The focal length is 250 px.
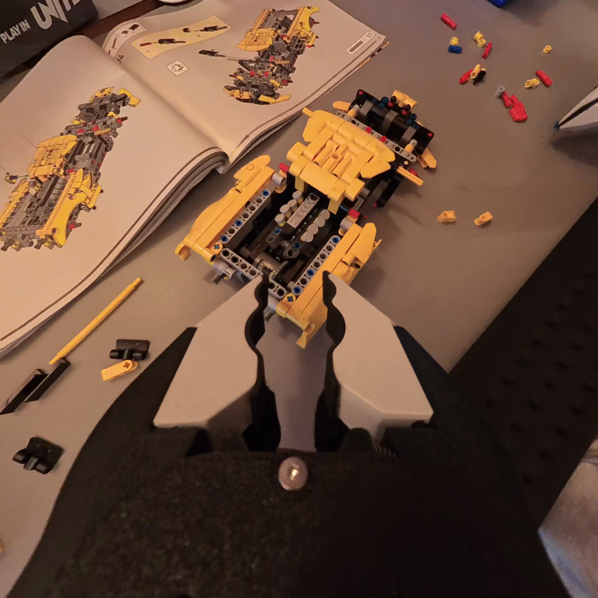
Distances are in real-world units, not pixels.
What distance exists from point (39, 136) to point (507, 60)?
517 mm

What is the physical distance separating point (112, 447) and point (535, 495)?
0.824ft

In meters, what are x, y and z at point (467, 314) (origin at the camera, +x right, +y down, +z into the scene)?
(0.150, 0.014, 0.222)

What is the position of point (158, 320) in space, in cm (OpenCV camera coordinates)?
(-11.5, 1.7, 20.5)

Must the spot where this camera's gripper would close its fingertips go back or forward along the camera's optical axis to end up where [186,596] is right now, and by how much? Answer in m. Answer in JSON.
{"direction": "back", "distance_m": 0.116}

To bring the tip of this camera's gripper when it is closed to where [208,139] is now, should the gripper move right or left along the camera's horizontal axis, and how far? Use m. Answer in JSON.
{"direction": "left", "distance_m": 0.081}

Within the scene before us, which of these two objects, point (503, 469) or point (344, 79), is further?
point (344, 79)

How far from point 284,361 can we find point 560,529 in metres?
0.218

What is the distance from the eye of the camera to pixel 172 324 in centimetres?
20.5

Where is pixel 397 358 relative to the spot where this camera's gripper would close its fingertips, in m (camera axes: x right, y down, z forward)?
(0.032, 0.033, -0.072)

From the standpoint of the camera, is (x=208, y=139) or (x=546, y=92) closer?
(x=208, y=139)

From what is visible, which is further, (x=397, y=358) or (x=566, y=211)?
(x=566, y=211)

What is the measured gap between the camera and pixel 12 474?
0.173 m

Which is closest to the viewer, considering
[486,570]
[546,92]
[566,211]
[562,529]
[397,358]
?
[486,570]

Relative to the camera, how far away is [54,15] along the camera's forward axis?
0.254 m

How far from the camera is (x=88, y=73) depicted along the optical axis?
0.765 ft

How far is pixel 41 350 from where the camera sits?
0.635 ft

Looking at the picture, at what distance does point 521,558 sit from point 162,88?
0.366 metres

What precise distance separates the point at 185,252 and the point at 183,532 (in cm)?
17.6

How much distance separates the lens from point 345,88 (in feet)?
0.922

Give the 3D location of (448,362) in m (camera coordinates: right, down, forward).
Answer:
(0.125, 0.053, 0.210)

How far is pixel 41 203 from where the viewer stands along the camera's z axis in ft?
0.716

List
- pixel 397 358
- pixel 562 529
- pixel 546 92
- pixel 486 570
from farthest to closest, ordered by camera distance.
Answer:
pixel 546 92
pixel 562 529
pixel 397 358
pixel 486 570

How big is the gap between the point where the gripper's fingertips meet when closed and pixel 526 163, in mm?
300

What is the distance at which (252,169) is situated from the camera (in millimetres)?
191

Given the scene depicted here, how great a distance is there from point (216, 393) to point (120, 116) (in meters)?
0.283

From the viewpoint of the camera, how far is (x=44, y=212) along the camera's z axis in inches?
8.52
